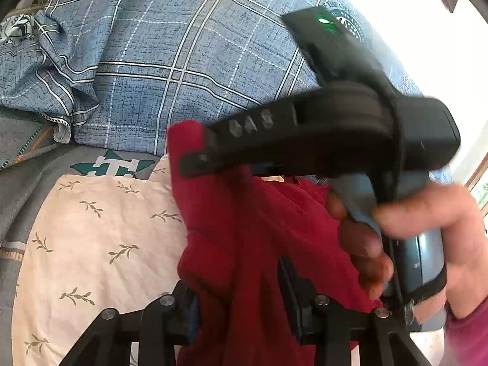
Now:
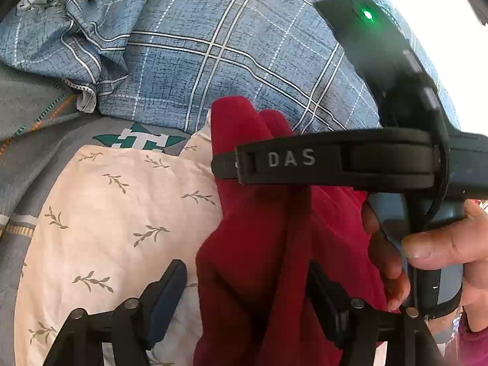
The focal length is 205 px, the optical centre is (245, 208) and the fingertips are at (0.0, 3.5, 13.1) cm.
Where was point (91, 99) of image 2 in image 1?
[66, 130]
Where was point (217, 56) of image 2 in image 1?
[178, 80]
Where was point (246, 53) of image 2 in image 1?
[205, 74]
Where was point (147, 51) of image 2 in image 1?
[114, 80]
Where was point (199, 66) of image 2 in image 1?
[162, 92]
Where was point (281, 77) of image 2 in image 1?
[241, 93]
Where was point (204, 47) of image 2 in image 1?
[165, 72]
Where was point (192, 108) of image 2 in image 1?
[159, 132]
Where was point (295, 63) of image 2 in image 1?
[254, 78]
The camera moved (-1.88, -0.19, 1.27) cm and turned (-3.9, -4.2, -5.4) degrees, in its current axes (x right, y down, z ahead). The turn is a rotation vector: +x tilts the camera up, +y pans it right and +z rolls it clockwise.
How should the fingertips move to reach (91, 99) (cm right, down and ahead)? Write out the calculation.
Match in image 1: (66, 130)
Lens distortion: too large to triangulate
Depth ≈ 14.9 cm
Right of the camera ≈ -16.5 cm
Down from the camera ≈ -11.7 cm
From the fingertips = (right, down, depth) − fingertips = (-16.5, -11.7, 14.9) − (0.0, 3.5, 13.1) = (-16.5, -15.2, 1.8) cm
Is that point where the fingertips would close? no
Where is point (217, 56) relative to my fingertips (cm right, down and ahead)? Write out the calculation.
Match in image 1: (178, 80)
Lens distortion: too large to triangulate
Depth ≈ 18.9 cm
Right of the camera ≈ -3.2 cm
Down from the camera ≈ -17.8 cm
From the fingertips = (right, down, depth) − fingertips = (-3.2, -17.8, 18.9) − (0.0, 3.5, 13.1) = (-3.2, -21.3, 5.8) cm
Is that point where the fingertips would close? no
